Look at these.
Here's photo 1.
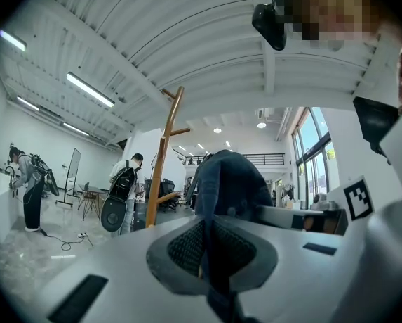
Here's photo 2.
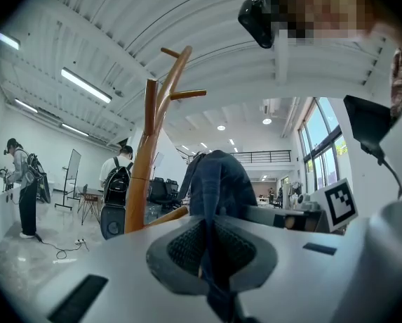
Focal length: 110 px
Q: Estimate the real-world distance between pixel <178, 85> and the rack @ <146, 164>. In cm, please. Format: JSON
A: {"result_cm": 212}
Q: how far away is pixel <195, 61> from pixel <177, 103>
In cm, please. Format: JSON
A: {"result_cm": 96}
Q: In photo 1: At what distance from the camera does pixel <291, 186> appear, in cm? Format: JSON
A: {"result_cm": 450}
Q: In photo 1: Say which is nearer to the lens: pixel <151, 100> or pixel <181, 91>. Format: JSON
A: {"result": "pixel <181, 91>"}
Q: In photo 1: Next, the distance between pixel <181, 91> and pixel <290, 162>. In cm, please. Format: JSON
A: {"result_cm": 691}
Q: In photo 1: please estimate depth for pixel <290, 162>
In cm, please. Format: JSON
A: {"result_cm": 495}
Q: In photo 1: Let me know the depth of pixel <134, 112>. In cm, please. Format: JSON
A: {"result_cm": 257}
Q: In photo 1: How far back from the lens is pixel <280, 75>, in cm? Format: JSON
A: {"result_cm": 115}
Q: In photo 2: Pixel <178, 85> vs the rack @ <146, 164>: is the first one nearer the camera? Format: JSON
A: {"result": false}
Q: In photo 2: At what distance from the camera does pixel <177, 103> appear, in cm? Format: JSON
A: {"result_cm": 208}
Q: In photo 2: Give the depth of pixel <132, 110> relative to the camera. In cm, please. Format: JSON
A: {"result_cm": 242}
